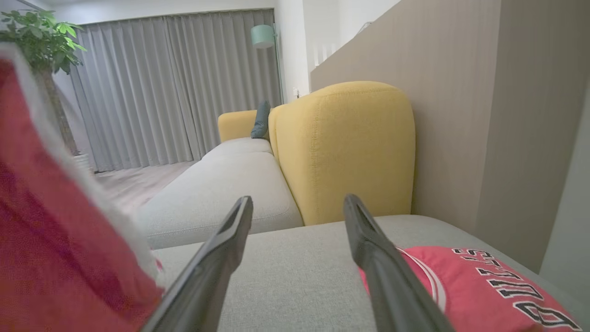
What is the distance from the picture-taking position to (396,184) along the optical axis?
61.7cm

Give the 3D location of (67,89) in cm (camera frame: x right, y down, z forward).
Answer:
(-312.2, -130.8, 295.9)

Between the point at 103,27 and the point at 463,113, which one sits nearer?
the point at 463,113

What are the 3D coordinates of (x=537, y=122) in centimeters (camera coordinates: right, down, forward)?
(48.9, -12.6, 43.5)

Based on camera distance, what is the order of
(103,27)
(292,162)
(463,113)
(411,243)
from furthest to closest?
(103,27) > (292,162) > (463,113) > (411,243)

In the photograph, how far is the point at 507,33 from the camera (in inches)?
15.05

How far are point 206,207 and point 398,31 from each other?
778mm

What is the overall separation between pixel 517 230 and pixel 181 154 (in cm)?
399.5

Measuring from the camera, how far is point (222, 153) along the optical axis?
5.667 feet

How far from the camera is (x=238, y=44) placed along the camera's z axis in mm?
3376

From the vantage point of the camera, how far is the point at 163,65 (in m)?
3.265

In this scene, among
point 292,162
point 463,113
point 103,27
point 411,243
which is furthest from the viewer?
point 103,27

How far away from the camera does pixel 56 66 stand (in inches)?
98.09

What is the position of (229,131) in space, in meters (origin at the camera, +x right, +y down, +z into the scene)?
(-0.833, -0.668, 2.860)

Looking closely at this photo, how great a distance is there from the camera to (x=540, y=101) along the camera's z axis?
0.423 meters

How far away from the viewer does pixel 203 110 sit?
11.664ft

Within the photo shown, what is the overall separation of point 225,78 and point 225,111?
0.493 meters

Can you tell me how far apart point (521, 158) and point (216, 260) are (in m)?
0.622

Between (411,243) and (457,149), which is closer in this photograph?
(411,243)

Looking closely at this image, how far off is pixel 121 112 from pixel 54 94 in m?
0.778

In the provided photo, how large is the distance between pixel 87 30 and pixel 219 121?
230.8 cm

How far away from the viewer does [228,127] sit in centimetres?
284.5

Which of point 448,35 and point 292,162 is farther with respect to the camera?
point 292,162
